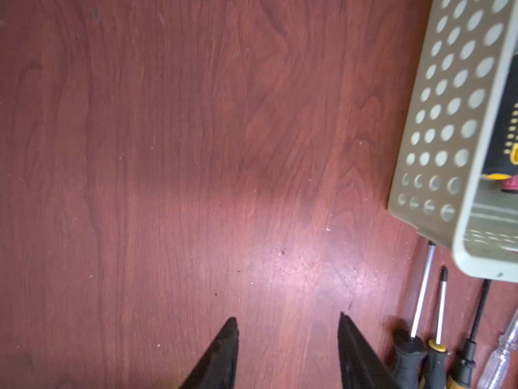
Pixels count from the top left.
(1) Is the bin at column 438, row 111 beyond where the jaws end up after a 17 centimetres advance along their pointing direction? Return a boolean.
Solution: false
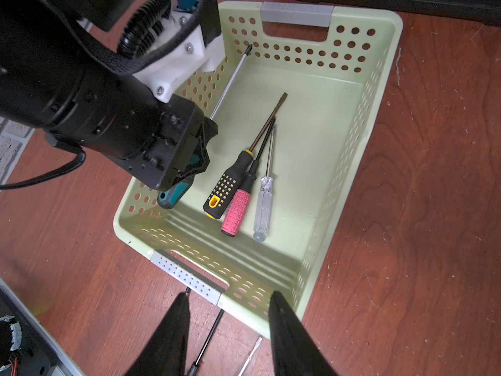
(2) Is the bin at column 363, row 130 beyond where the jaws end up after a 8 centimetres advance along their pointing direction? Return a boolean.
Solution: true
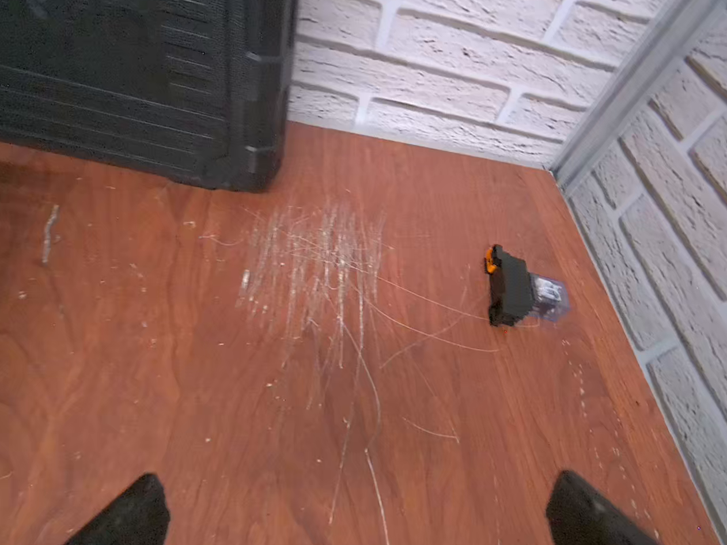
(3) Is the black toolcase at column 64, row 42 beyond where the jaws end up after a 9 centimetres advance along their pointing direction? Return a boolean.
Solution: true
